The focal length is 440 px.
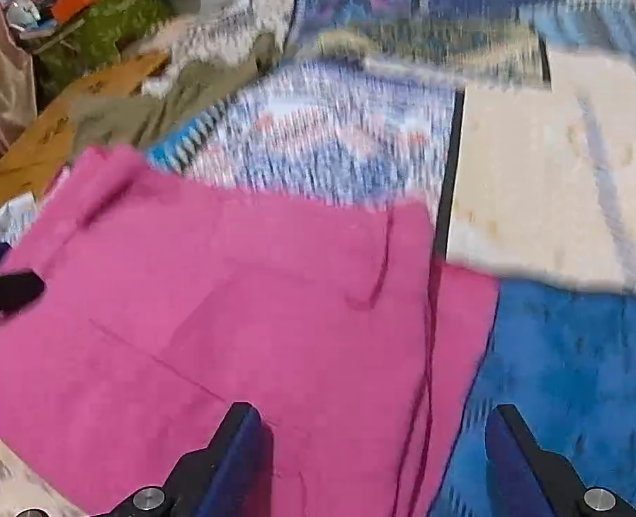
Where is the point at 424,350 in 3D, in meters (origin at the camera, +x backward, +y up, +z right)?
(-0.152, -0.033, 0.038)

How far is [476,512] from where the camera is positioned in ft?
0.394

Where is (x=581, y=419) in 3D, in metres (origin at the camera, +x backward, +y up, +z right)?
(-0.138, -0.061, 0.101)

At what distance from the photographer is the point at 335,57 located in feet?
1.117

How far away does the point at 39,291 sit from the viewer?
0.189 meters

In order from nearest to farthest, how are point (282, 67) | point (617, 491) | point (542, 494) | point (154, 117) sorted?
point (542, 494) → point (617, 491) → point (282, 67) → point (154, 117)

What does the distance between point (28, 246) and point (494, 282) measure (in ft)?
0.832

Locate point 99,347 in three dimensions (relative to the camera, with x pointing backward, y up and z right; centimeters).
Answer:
(-16.5, -3.5, -9.3)

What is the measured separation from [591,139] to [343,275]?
0.224 m

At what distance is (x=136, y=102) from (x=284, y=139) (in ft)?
1.274

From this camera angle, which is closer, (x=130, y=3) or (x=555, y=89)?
(x=555, y=89)

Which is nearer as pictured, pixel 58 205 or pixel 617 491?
pixel 617 491

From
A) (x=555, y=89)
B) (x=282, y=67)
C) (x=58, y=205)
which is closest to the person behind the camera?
(x=58, y=205)

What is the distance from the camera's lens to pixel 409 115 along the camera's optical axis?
0.951ft

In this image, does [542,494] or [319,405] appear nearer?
[542,494]

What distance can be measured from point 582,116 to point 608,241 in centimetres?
13.6

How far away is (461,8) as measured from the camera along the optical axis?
478mm

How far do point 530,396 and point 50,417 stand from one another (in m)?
0.192

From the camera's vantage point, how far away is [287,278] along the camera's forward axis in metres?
0.181

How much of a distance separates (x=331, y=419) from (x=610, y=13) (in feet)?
1.730

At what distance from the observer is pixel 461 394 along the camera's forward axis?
0.148 meters

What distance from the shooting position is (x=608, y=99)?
0.289m

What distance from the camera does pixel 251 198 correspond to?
0.222 metres
